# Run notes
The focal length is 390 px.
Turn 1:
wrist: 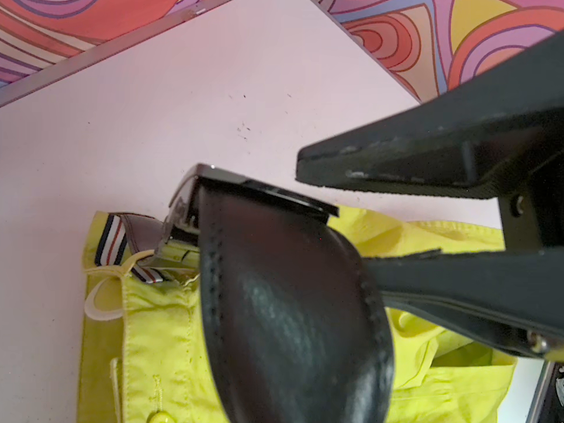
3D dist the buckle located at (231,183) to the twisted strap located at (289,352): 45 millimetres
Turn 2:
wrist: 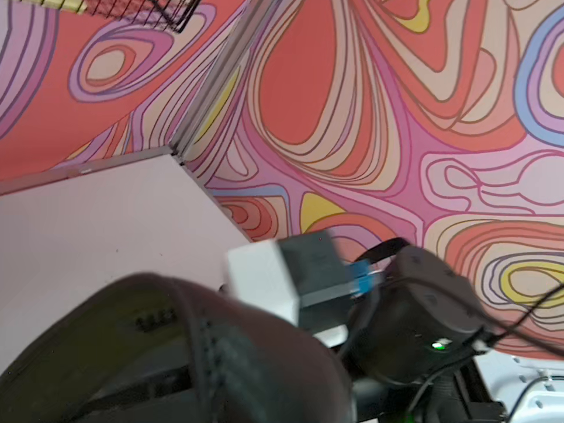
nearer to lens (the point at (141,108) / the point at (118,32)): the point at (118,32)
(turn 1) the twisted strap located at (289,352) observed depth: 74 millimetres
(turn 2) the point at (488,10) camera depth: 617 millimetres
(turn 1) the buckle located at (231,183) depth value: 103 millimetres
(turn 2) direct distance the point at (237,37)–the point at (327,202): 356 millimetres
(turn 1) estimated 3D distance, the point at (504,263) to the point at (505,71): 42 millimetres
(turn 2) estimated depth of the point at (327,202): 821 millimetres
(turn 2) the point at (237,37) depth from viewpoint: 791 millimetres
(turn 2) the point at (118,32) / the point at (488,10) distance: 572 millimetres
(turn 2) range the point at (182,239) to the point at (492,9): 643 millimetres
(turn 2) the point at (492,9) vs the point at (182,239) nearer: the point at (492,9)
